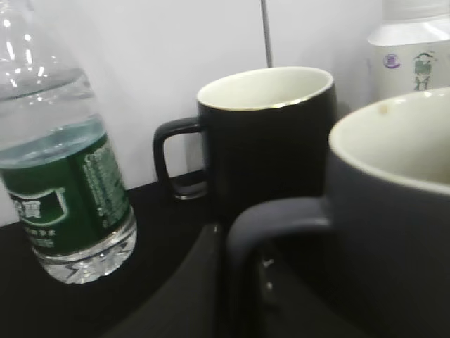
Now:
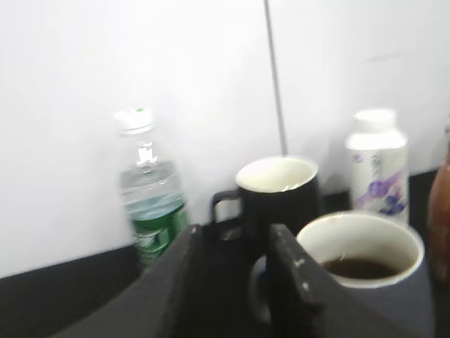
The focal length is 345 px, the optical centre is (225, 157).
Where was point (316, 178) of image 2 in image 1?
[332, 90]
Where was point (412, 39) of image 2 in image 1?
out of view
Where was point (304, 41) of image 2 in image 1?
out of view
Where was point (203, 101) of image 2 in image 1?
out of view
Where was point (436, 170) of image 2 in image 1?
out of view
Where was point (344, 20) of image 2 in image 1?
out of view
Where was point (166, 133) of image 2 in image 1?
[81, 32]
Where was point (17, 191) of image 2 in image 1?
out of view
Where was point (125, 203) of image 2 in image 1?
out of view
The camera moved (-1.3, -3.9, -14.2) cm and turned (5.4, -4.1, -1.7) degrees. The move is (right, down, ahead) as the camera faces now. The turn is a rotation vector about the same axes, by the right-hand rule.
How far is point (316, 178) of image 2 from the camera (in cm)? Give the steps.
In image 1: (332, 90)
Lens distortion: small
With the camera's turn undone = (332, 90) rotated by (-5.4, 4.1, 1.7) degrees = (360, 126)
Disparity in y = 126 - 178 = -52 px
Pixels from centre = 126 - 157 = -31 px
Depth = (focal length · move down - pixels from centre · move ahead) / disparity = (345 · (-3.9) - (-31) · (-14.2)) / (-52) = (-1345.5 - 440.2) / (-52) = -1785.7 / (-52) = 34.3 cm
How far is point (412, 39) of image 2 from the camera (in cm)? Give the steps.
In image 1: out of view, so can't triangulate
Depth ≈ 43.9 cm
